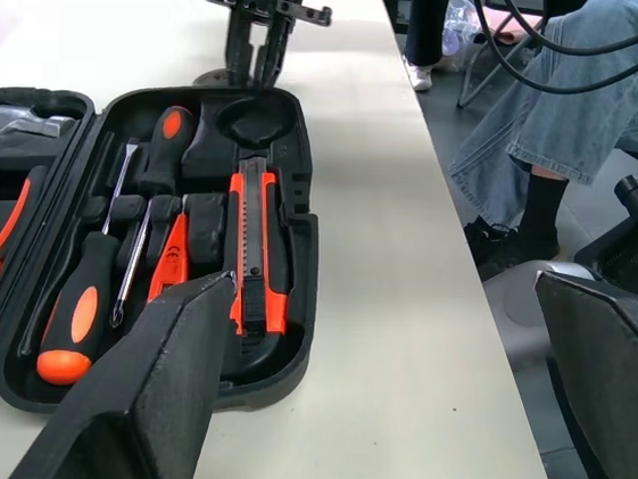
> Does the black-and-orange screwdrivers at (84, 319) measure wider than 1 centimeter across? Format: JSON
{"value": true}
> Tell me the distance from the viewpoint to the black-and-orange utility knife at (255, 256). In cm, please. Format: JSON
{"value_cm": 24.4}
